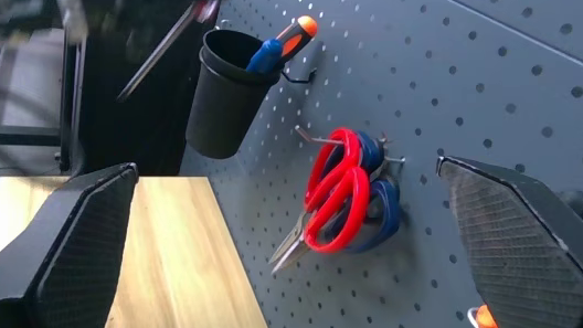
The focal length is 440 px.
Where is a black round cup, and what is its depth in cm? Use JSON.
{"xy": [229, 96], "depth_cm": 41.8}
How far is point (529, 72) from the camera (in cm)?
23.1
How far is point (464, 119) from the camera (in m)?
0.266
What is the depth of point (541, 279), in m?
0.069
